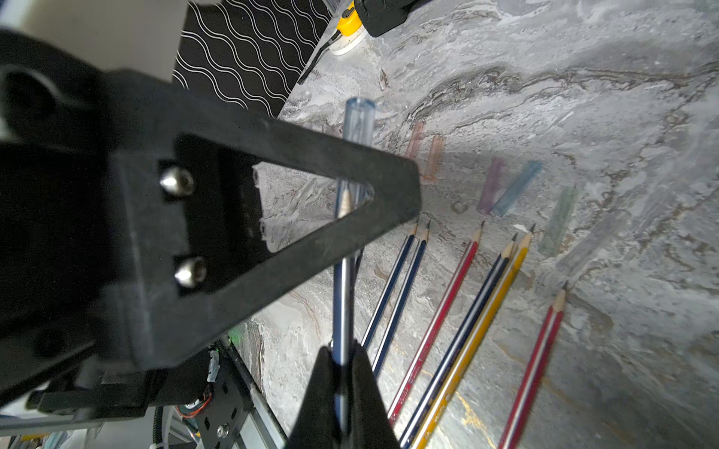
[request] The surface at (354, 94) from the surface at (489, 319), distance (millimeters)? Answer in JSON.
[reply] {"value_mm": 360}
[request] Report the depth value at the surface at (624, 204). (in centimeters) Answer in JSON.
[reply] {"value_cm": 15.9}
